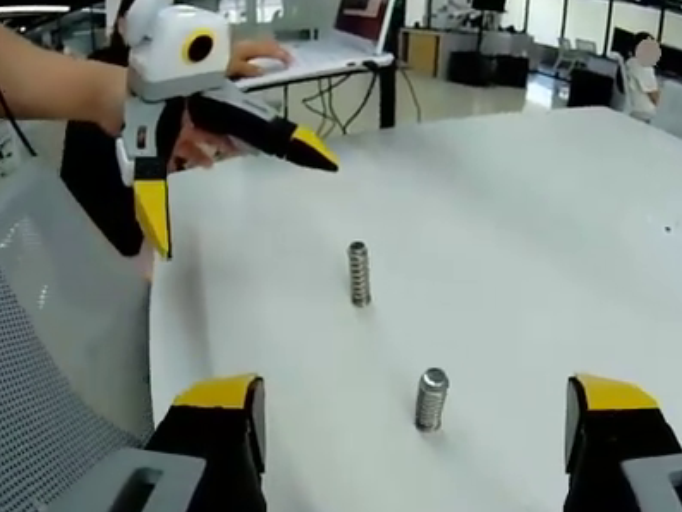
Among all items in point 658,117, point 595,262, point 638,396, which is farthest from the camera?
point 658,117

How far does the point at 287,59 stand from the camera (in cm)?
50.8

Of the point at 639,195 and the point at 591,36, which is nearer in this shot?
the point at 639,195

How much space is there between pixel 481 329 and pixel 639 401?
20.4 cm

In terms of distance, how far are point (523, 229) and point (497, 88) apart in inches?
196.04

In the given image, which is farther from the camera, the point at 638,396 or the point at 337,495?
the point at 337,495

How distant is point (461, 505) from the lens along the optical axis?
0.530 ft

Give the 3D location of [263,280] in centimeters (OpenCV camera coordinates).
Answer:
(-7.3, 2.4, 33.6)

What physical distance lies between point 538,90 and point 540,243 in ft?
17.16

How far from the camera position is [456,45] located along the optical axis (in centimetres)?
422.9

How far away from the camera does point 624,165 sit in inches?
19.81

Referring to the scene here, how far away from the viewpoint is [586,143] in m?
0.60

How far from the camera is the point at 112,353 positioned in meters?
0.25

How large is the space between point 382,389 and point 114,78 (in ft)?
1.06

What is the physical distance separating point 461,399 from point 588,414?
0.524 feet

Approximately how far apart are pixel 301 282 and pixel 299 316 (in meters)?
0.04

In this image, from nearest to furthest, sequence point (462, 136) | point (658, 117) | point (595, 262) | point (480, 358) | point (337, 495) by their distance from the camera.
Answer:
point (337, 495) → point (480, 358) → point (595, 262) → point (462, 136) → point (658, 117)

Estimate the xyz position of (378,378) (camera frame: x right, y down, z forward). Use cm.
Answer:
(2.4, 8.6, 24.2)

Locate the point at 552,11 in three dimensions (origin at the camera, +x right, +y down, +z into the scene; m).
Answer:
(3.261, -3.948, 4.135)

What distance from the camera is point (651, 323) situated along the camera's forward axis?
0.23 metres

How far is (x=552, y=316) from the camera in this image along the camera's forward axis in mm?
264

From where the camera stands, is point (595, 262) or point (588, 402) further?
point (595, 262)

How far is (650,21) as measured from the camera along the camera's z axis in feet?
9.68
